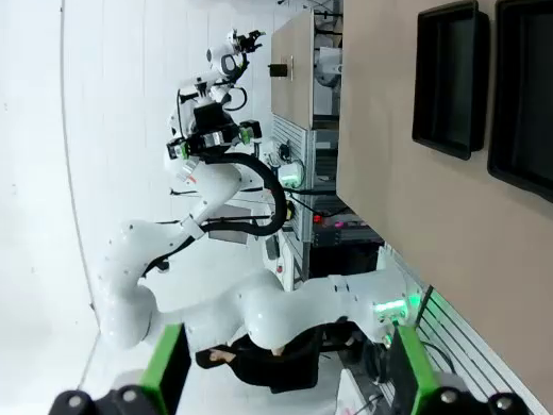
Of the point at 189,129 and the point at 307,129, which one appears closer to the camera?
the point at 189,129

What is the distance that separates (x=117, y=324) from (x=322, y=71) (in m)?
1.505

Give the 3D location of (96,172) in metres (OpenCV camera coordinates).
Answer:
(-1.670, -0.333, 3.251)

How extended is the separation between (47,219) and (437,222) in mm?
3671

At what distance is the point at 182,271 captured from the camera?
3.367m

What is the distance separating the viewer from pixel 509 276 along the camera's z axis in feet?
1.187

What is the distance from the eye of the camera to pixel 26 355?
3.078m

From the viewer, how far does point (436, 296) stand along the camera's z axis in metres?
0.724

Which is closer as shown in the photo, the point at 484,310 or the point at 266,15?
the point at 484,310

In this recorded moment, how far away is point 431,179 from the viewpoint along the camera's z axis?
528mm

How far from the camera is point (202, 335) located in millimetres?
764

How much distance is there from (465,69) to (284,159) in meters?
1.872

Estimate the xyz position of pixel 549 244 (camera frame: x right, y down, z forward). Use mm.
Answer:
(267, 33, 303)

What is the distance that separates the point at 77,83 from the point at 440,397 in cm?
362.9

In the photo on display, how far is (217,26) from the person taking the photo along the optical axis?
307.7 cm

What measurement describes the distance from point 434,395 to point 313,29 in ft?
5.827

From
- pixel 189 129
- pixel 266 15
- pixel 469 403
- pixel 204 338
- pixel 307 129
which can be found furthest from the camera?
pixel 266 15

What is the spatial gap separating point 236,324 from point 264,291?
0.095 m

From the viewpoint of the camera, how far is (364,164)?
776 mm

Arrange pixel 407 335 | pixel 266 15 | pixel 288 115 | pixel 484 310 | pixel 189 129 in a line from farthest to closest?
1. pixel 266 15
2. pixel 288 115
3. pixel 189 129
4. pixel 484 310
5. pixel 407 335

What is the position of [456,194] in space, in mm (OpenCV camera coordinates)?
(238, -20, 465)

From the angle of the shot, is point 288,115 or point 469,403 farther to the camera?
point 288,115

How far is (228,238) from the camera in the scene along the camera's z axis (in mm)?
3077
